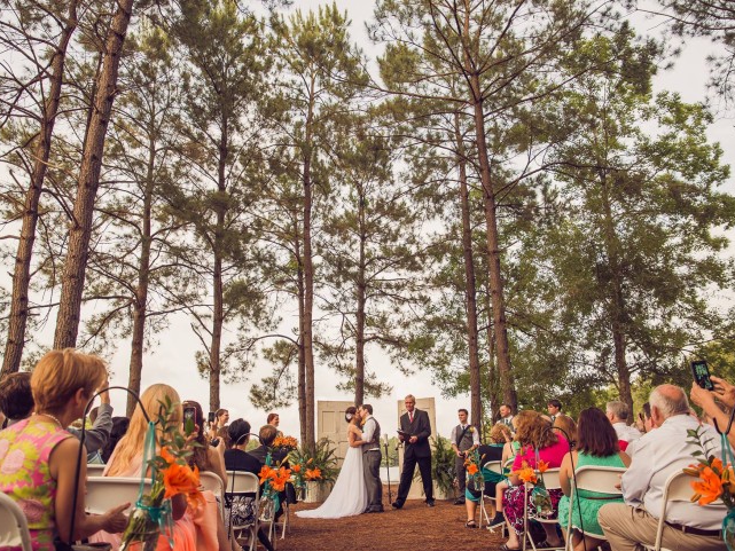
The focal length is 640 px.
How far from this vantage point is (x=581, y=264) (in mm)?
16102

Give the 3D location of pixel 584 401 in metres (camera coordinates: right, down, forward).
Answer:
(5.52, 3.21, 16.35)

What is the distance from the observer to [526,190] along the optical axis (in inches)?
535

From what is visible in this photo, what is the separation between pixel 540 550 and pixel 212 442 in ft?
9.47

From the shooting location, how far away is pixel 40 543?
2.19 m

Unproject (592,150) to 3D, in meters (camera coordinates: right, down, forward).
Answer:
(5.33, -2.96, 15.22)

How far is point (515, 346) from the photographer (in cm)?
2246

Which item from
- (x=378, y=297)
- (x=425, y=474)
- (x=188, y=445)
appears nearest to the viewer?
(x=188, y=445)

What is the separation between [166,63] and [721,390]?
1200cm

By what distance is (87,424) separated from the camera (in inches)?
181

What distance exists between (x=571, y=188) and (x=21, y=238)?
13.7 meters

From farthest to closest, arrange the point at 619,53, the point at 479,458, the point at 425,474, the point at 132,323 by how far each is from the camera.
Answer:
the point at 132,323, the point at 425,474, the point at 619,53, the point at 479,458

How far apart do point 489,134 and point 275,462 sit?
920 cm

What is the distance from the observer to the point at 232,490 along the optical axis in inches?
209

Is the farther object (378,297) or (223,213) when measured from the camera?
(378,297)

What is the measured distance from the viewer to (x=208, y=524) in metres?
3.28

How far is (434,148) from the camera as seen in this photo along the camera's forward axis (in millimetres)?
14450

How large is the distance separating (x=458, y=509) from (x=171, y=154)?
904cm

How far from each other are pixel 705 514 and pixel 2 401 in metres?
3.51

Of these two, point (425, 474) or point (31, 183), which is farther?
point (425, 474)

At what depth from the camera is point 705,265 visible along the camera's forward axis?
53.7 ft

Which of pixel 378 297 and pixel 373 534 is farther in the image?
pixel 378 297

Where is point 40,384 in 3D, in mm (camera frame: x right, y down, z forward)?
(-1198, 399, 2370)
